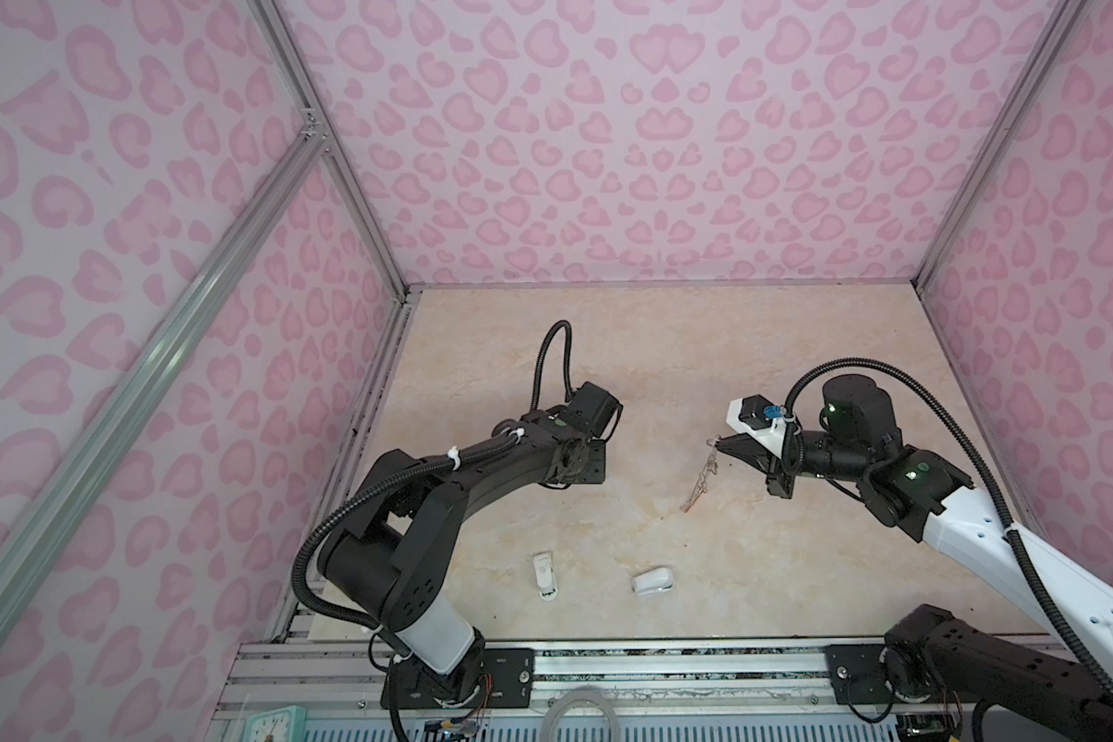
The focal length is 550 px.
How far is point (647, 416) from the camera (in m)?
1.027
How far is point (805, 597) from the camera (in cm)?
81.8
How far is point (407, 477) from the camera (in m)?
0.506
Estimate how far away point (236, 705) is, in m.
0.743
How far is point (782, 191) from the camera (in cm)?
108.3
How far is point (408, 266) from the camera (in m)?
1.214
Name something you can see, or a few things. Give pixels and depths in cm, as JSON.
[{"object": "aluminium frame post", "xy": [398, 268], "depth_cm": 121.3}, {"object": "aluminium base rail", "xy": [649, 672], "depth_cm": 76.3}]
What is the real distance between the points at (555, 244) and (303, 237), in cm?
46.5
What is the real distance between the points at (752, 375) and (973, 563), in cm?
57.9
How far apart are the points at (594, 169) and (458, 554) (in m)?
0.715
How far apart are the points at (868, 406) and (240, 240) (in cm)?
82.1
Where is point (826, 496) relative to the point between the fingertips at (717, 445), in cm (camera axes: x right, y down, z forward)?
12.9, 5.2, -5.3
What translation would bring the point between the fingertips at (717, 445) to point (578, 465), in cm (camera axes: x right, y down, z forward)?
-18.5, 1.9, -3.2
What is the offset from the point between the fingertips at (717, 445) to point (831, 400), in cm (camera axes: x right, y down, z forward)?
10.4, -7.8, -14.0
